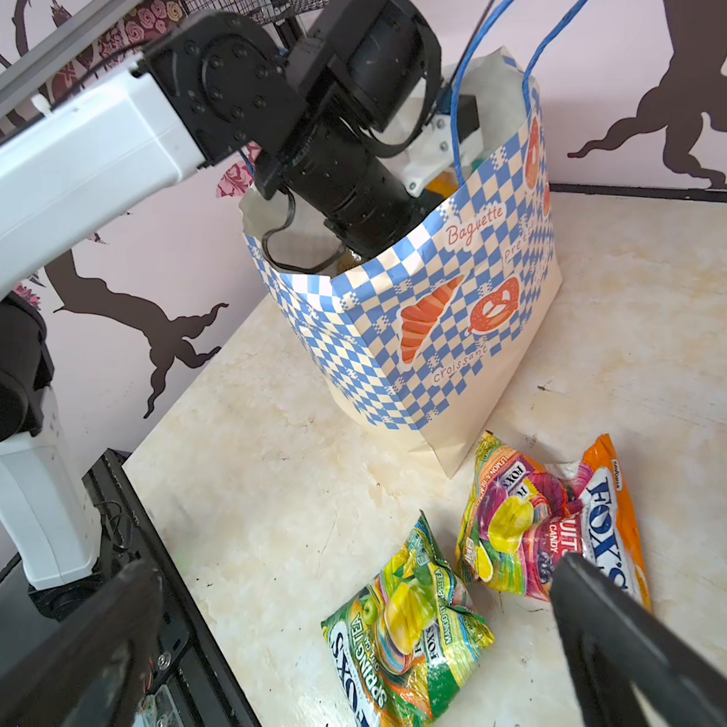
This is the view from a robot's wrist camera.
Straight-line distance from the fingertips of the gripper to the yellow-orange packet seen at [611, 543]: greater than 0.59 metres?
no
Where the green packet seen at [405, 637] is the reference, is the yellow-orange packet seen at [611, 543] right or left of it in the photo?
right
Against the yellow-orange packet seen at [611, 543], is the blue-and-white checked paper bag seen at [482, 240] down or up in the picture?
up
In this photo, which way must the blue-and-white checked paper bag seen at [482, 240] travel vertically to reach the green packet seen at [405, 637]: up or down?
down
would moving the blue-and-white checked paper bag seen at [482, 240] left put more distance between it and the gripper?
no
